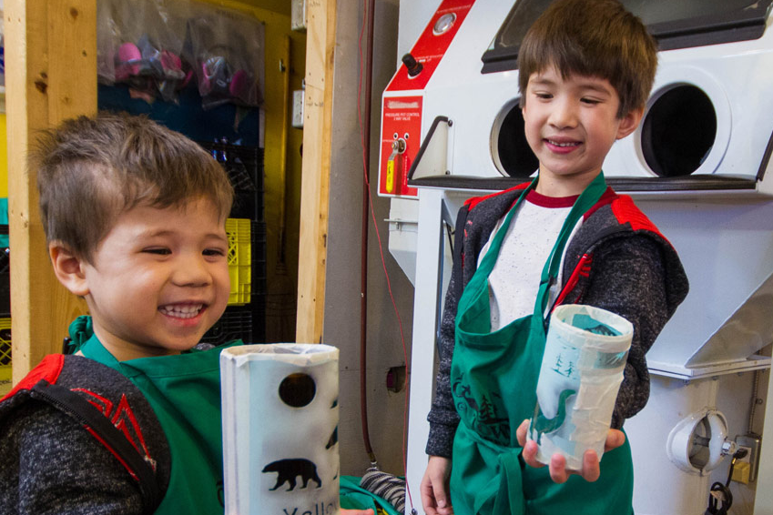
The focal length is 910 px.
how about the white t-shirt, is it farther than 1 m from the camera
A. No
B. Yes
Answer:
B
how about the red warning label at (399, 143), is it farther than 1 m from the camera
A. No
B. Yes
Answer:
B
how about pixel (92, 408), is it farther than 0.5 m from the camera
A. Yes
B. No
Answer:
A
how about pixel (148, 481), is it farther than 1.7 m from the camera
A. No
B. Yes
Answer:
A
